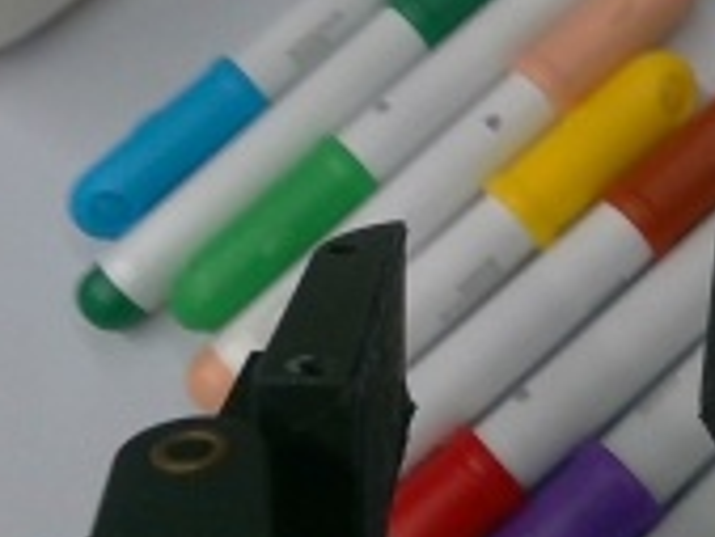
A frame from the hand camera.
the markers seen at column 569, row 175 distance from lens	173 mm.
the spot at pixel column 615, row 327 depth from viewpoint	162 mm.
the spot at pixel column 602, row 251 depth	167 mm.
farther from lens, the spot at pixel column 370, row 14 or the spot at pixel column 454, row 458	The spot at pixel column 370, row 14.
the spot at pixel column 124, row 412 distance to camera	197 mm.
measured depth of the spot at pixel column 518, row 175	175 mm.
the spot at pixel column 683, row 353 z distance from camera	162 mm.
